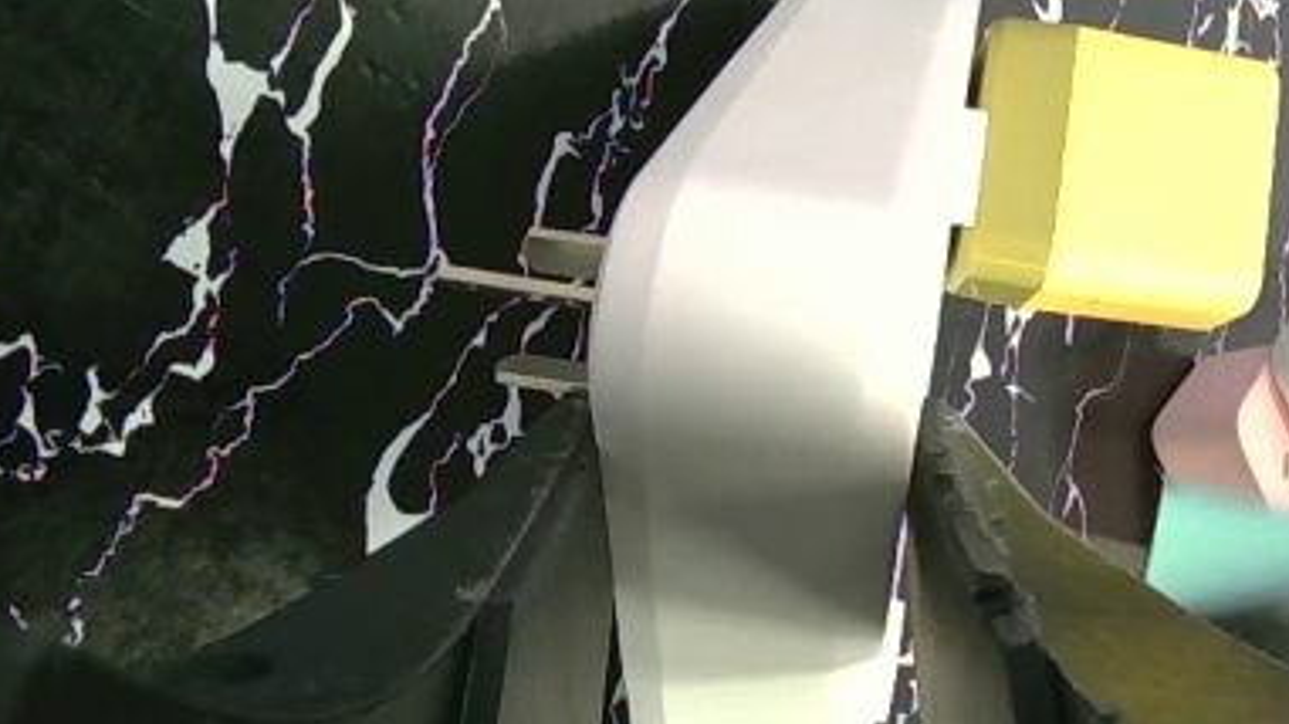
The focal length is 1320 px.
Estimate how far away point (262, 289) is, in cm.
16.5
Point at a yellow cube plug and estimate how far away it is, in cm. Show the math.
Pixel: (1114, 177)
Opposite edges: (1099, 321), (1139, 40)
Size in the image = √((1139 − 1099)² + (321 − 40)²) = 284 px
True size ≈ 4.2 cm
Distance = focal length × true size / size in the image = 1320 × 4.2 / 284 = 19.5 cm
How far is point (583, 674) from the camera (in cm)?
11.7
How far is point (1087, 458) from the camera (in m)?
0.322
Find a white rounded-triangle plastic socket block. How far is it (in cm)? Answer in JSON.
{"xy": [769, 367], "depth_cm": 12.2}
